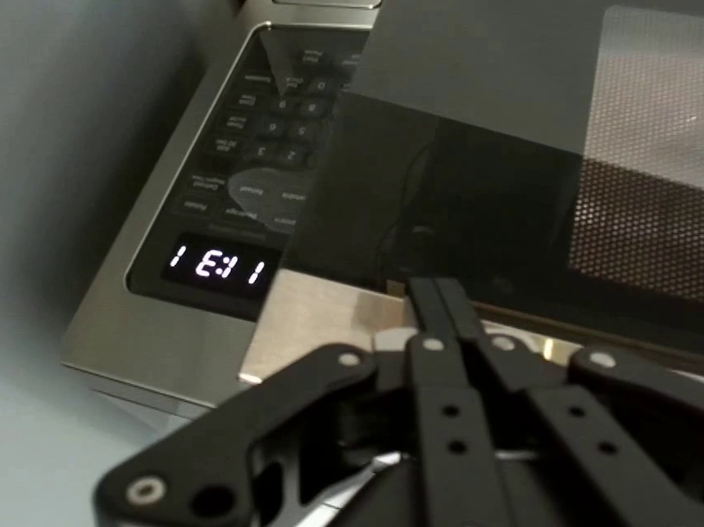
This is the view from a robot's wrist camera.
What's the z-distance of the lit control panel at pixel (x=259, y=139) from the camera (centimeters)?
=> 29.7 cm.
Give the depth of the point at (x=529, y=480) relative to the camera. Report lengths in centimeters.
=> 9.2 cm.
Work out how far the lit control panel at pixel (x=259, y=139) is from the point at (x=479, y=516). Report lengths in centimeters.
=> 25.0 cm.
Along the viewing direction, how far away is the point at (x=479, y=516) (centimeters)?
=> 7.3 cm.
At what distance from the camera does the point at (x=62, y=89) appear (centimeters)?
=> 30.2 cm.
